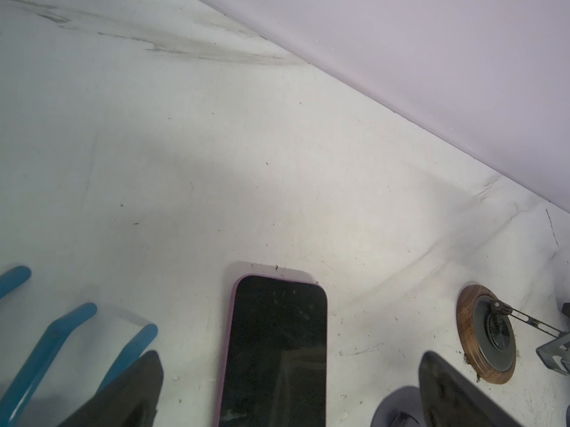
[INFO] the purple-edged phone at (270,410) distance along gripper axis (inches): 1.1
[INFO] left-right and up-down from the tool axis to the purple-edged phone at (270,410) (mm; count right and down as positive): -14, 77
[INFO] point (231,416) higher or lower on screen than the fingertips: lower
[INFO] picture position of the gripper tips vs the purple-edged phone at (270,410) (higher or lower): higher
